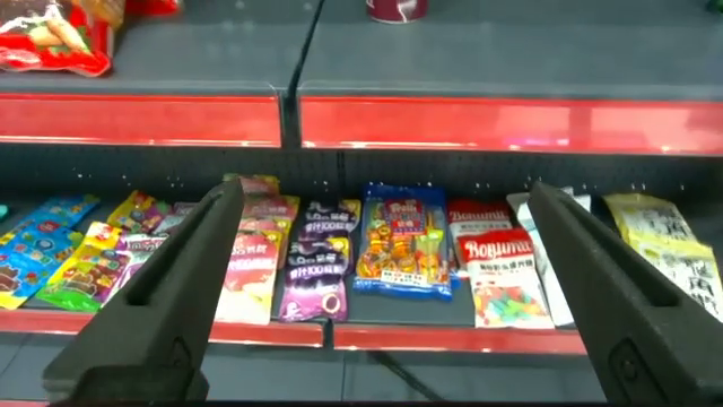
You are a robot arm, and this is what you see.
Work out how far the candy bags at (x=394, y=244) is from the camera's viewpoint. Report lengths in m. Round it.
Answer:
Around 0.64 m
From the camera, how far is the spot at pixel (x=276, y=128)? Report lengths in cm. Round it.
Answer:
Around 30 cm
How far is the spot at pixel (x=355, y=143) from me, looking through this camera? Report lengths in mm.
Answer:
Around 296 mm
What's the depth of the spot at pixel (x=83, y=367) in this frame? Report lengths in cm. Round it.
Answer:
Around 6 cm
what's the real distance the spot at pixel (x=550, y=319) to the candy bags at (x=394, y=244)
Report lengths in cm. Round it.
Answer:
Around 27 cm
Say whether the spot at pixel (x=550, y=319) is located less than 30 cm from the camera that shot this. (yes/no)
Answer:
No
